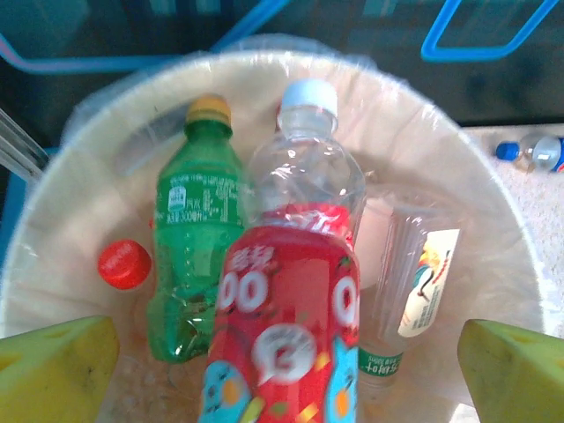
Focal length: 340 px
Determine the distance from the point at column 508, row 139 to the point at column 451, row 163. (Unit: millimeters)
Somewhere around 468 millimeters.
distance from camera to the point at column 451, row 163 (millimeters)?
About 211 millimeters.
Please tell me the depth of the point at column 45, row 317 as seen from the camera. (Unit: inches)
Somewhere near 6.8 inches.
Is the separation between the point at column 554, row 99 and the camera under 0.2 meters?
no
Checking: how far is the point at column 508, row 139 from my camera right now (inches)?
Estimated at 22.6 inches.
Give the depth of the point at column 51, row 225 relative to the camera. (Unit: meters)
Roughly 0.183 meters from the viewpoint.
